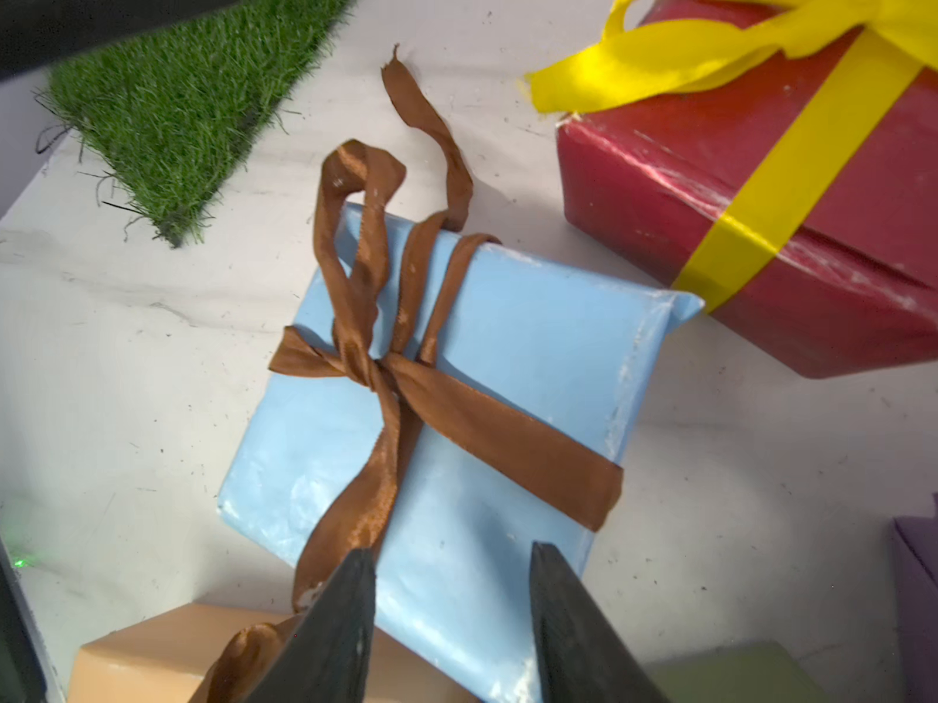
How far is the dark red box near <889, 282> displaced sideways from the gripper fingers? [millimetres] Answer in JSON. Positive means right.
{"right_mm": 124}
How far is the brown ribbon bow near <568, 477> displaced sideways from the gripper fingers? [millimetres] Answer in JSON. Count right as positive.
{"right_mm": 35}
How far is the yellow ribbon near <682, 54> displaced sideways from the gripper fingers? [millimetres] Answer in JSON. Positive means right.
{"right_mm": 72}
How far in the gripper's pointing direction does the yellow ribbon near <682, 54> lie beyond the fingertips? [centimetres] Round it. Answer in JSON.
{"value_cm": 8}
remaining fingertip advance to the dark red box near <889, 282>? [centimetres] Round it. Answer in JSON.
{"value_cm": 5}
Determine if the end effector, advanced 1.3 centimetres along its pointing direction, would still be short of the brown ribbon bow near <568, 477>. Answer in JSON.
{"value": true}
